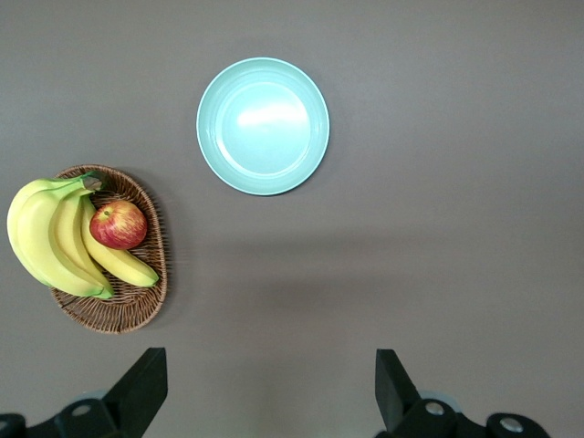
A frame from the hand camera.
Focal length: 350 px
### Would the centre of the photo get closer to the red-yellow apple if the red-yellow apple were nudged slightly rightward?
Yes.

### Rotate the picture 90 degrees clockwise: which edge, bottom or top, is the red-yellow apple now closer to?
Top.

